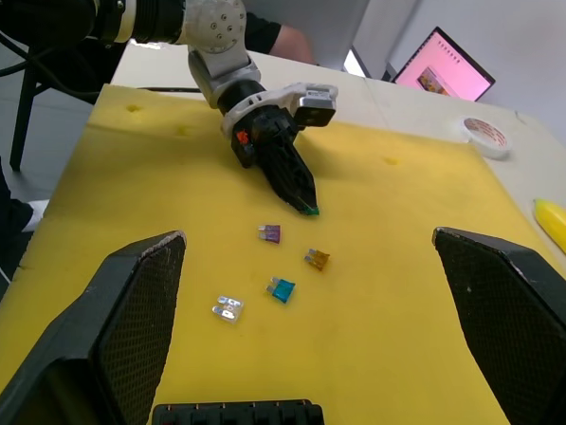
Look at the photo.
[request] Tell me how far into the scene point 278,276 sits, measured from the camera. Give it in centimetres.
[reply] 29.7 cm.
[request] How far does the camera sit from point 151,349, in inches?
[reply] 3.0 in.
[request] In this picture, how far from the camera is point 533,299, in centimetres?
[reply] 6.6 cm.
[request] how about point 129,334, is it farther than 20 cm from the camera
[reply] No.
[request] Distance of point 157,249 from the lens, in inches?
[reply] 3.3 in.
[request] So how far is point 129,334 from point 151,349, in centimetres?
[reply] 1.2 cm.
